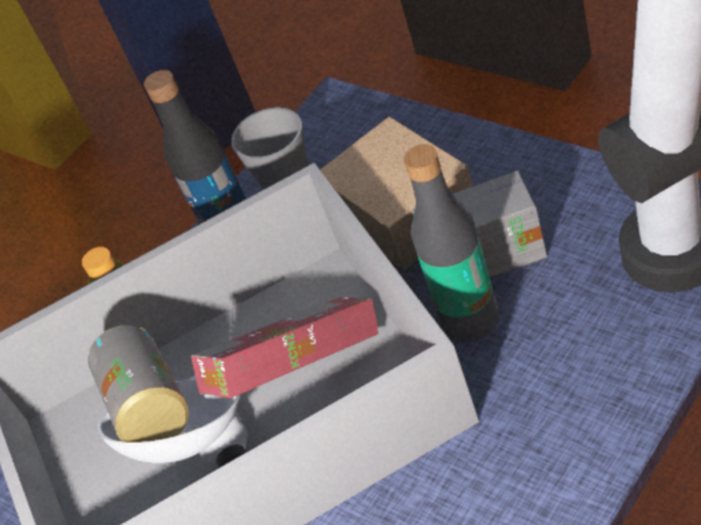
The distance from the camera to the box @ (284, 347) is 1.18 m.
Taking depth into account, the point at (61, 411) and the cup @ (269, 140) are 0.39 m apart.
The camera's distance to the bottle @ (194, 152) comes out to 1.32 m.
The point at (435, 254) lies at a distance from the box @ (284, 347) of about 0.17 m.
